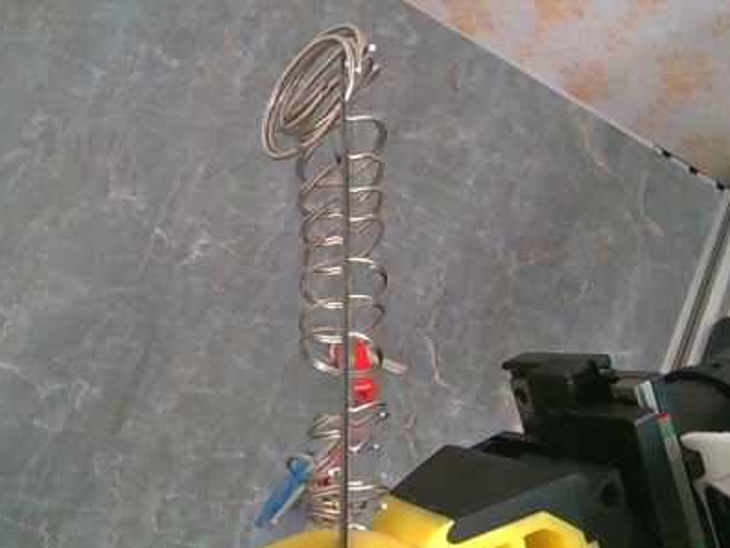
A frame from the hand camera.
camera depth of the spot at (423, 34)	695 mm
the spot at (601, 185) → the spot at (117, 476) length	466 mm
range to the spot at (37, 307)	458 mm
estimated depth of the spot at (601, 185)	648 mm
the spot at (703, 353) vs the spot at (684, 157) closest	The spot at (703, 353)
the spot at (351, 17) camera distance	683 mm
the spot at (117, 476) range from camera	416 mm
